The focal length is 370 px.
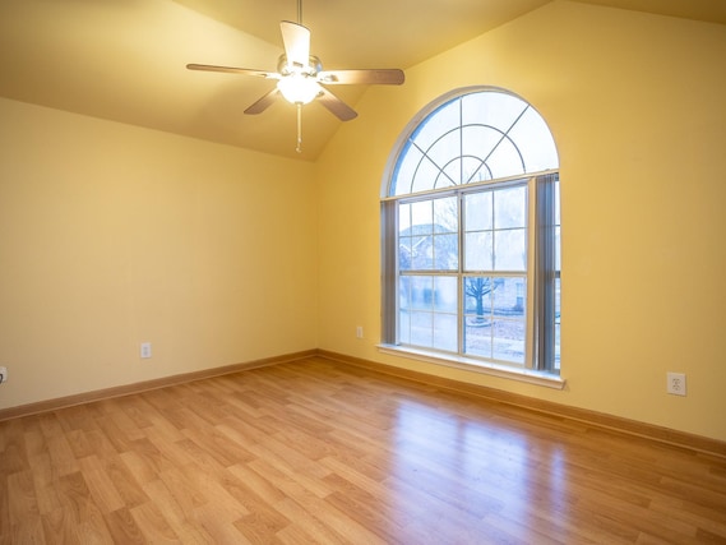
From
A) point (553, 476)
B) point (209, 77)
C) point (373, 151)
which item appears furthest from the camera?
point (373, 151)

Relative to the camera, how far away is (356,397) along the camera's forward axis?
10.2ft

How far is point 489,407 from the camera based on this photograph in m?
2.88

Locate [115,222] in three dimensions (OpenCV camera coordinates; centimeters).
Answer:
(-215, -43, 308)

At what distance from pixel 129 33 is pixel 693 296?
4051mm

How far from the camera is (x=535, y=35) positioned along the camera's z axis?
2.77 metres

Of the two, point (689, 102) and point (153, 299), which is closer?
point (689, 102)

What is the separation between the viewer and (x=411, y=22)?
2842 millimetres

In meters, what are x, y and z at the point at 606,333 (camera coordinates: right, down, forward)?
(1.62, 0.41, 2.53)

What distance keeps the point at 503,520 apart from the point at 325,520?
30.1 inches

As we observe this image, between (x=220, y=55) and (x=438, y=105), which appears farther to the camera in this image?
(x=438, y=105)

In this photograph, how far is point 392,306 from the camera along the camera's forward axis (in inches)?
152

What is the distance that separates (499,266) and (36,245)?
3690mm

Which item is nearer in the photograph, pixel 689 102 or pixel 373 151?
pixel 689 102

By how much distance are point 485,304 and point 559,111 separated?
61.5 inches

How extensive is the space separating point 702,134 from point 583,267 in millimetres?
955

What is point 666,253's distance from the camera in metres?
2.31

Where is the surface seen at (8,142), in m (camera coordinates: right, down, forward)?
(-2.64, -0.97, 2.59)

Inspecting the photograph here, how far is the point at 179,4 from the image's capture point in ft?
8.20

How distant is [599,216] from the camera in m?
2.54

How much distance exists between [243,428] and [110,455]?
2.55 ft

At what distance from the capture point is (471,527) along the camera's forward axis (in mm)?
1560

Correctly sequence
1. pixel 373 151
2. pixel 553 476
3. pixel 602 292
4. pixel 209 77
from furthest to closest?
pixel 373 151 → pixel 209 77 → pixel 602 292 → pixel 553 476
